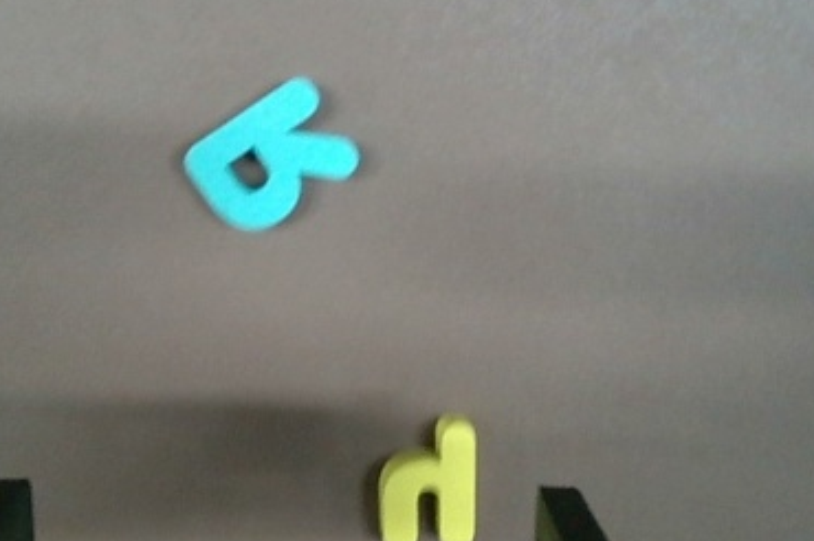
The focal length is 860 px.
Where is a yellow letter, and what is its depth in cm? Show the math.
Pixel: (416, 471)
Edges: (379, 486), (474, 486)
Size in the image = 474 - 379 = 95 px
Actual size ≈ 2.4 cm
Distance from the camera = focal length · actual size / size in the image = 860 · 2.4 / 95 = 21.7 cm
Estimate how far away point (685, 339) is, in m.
0.217
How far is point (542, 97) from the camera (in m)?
0.205
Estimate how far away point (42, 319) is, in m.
0.206
